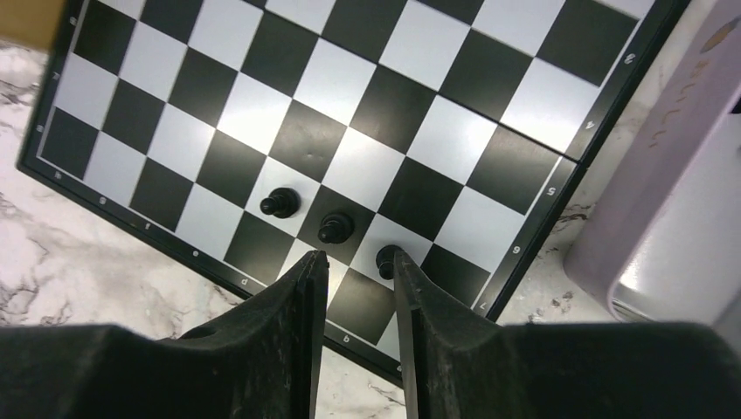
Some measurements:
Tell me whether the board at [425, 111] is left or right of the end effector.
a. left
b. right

b. right

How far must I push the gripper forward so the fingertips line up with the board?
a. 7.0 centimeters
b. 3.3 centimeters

a. 7.0 centimeters

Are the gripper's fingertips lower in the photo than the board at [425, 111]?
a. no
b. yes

b. yes

